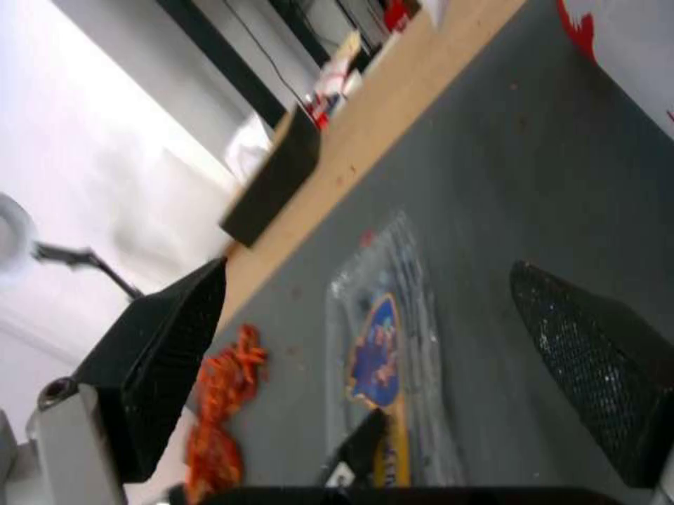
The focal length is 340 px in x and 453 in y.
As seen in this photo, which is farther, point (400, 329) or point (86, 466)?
point (400, 329)

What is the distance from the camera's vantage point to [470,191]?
0.965ft

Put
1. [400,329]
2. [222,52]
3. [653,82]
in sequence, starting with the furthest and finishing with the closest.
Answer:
[222,52] > [400,329] > [653,82]

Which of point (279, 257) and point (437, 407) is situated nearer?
point (437, 407)

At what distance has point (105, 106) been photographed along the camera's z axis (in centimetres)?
75.3

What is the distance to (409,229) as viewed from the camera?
0.337 meters

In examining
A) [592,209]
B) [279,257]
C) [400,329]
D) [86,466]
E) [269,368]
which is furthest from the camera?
[279,257]

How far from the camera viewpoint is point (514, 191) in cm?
25.9

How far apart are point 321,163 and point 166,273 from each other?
2.042 ft

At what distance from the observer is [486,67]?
0.353 meters

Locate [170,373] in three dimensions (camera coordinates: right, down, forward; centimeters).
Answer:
(-4.2, 2.2, 8.6)

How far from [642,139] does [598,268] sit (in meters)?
0.069

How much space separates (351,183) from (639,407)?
1.408 ft

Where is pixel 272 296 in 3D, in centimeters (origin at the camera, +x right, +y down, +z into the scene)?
(-10.1, 4.5, 52.7)

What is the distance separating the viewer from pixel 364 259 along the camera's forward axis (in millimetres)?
375

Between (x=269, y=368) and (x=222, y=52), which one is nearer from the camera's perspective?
(x=269, y=368)

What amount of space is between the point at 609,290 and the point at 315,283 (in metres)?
0.310

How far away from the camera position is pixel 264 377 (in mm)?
436

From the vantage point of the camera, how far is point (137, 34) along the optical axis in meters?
0.765

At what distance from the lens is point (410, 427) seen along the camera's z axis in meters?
0.241

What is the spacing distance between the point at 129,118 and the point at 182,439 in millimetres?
571

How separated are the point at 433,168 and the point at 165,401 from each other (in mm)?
315

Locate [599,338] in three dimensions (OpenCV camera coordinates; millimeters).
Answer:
(62, 14, 80)
